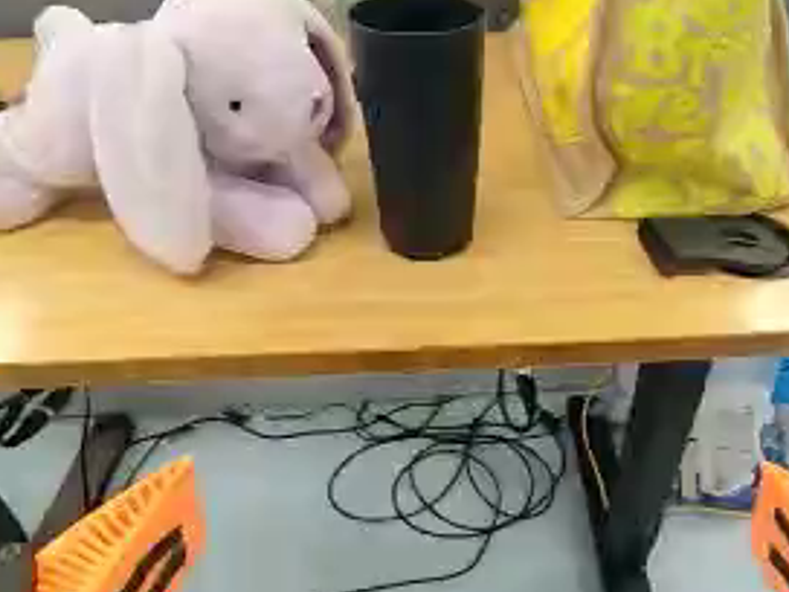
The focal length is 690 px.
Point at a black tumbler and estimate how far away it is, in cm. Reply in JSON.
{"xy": [413, 134], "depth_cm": 44.4}
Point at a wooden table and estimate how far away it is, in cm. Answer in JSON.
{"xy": [480, 311], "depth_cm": 46.9}
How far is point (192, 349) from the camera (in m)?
0.439
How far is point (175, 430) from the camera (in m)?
1.303
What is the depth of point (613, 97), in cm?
49.3
